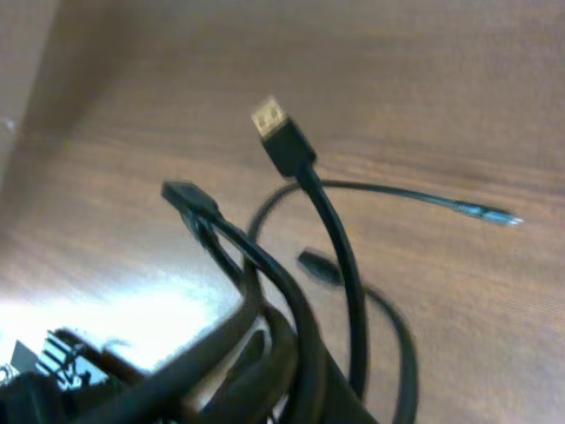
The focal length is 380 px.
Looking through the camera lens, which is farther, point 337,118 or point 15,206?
point 15,206

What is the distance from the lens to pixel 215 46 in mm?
566

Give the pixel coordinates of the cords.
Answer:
(326, 246)

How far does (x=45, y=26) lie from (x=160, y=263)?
0.675 metres

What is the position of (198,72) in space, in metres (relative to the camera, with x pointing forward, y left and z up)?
(0.575, 0.126, 0.210)

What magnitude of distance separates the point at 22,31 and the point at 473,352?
1.008 m

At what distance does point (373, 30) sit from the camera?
1.422ft

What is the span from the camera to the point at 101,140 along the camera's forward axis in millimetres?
671

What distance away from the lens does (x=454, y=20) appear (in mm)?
386

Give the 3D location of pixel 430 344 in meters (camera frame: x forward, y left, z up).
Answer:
(0.342, -0.133, -0.120)

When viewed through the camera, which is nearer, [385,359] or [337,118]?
[385,359]

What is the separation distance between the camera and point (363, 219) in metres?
0.397

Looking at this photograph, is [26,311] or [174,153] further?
[26,311]

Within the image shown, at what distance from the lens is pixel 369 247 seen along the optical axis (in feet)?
1.274

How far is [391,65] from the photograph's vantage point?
1.357ft

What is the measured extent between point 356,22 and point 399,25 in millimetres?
55

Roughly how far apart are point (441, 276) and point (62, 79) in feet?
2.667

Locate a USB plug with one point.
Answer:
[283,134]

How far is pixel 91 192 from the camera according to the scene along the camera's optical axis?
65.8 cm
